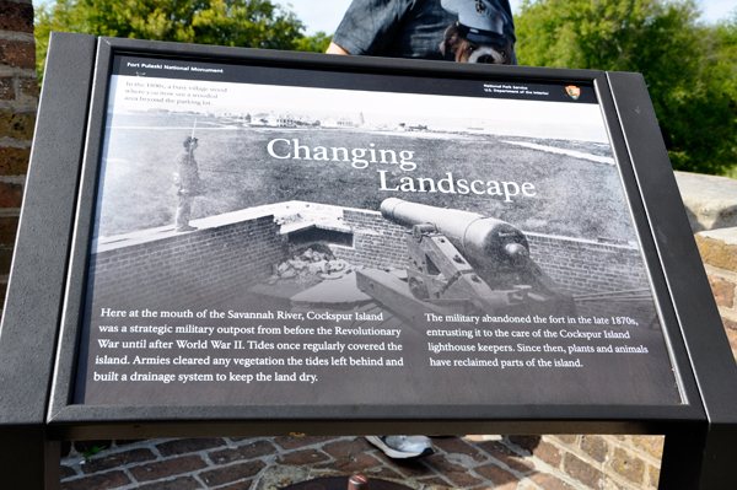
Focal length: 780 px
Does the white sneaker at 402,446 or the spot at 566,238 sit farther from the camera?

The white sneaker at 402,446

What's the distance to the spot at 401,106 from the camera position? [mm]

About 1262 millimetres

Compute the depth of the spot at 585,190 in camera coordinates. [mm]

About 1247 millimetres

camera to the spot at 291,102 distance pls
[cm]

About 122.8 centimetres

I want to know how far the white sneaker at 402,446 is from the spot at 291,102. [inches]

About 47.5 inches

